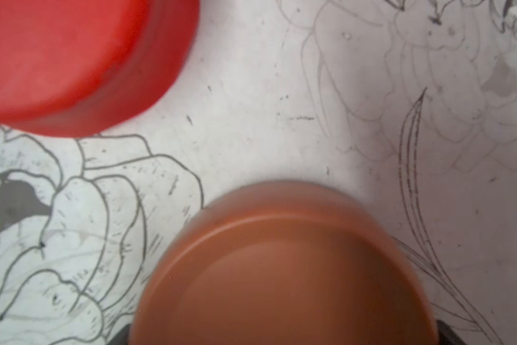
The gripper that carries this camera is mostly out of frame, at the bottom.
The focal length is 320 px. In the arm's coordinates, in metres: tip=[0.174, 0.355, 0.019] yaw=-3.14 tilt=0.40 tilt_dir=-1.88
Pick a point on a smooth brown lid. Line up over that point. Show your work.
Smooth brown lid: at (286, 320)
Going straight down, the gripper lands at: (284, 342)
Error right in the picture ≈ -0.001 m
Error up in the picture ≈ 0.013 m
Picture right, in the arm's axes = (cos(yaw), sin(yaw)) = (cos(-3.14), sin(-3.14)) = (-1.000, -0.002)
Picture up, in the arm's axes = (-sin(yaw), cos(yaw)) = (0.002, -1.000)
Move = error right × picture right + error up × picture up = -0.001 × (-1.000, -0.002) + 0.013 × (0.002, -1.000) = (0.001, -0.013) m
New position = tip + move = (0.174, 0.355) + (0.001, -0.013) = (0.175, 0.342) m
Distance to move = √(0.001² + (-0.013)²) = 0.013 m
Lined up to begin with (within 0.02 m)? 0.013 < 0.02, so yes
